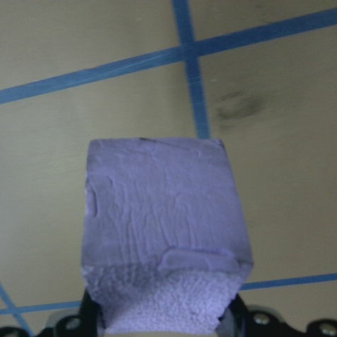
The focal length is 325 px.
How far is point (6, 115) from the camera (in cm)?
24.7
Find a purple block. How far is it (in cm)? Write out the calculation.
Pixel: (162, 235)
Opposite edges: (82, 235), (248, 235)
Apparent size = 248 - 82 = 166 px
Physical size ~ 5.9 cm
Depth = focal length * physical size / apparent size = 325 * 5.9 / 166 = 11.6 cm
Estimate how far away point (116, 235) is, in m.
0.11
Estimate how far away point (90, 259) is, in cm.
10.9
